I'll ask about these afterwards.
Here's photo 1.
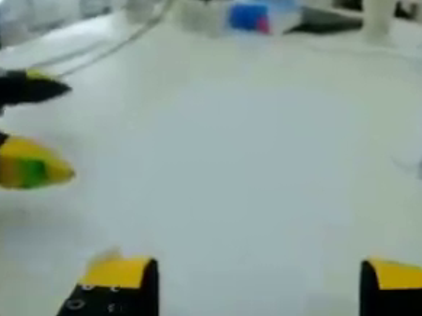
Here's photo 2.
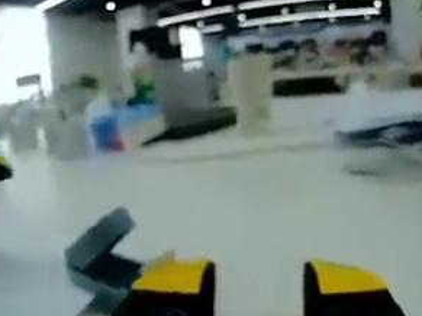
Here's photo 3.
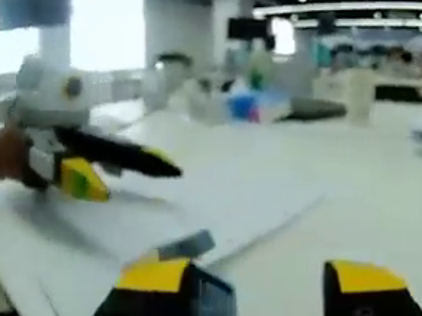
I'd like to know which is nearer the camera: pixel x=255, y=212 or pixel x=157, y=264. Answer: pixel x=157, y=264
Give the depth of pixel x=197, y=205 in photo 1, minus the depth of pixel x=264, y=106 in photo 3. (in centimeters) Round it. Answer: -50
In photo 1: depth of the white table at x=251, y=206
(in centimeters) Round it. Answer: 19
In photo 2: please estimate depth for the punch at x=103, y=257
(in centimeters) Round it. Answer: 16
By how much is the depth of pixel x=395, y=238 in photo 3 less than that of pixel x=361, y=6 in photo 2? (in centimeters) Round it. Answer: 418
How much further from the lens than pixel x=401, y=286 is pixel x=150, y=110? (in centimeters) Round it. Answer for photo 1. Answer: 24
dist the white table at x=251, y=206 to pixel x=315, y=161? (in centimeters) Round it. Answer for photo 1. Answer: 7
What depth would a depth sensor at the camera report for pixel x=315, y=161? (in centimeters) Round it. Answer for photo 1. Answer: 22
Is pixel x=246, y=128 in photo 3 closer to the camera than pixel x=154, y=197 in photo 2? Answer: no
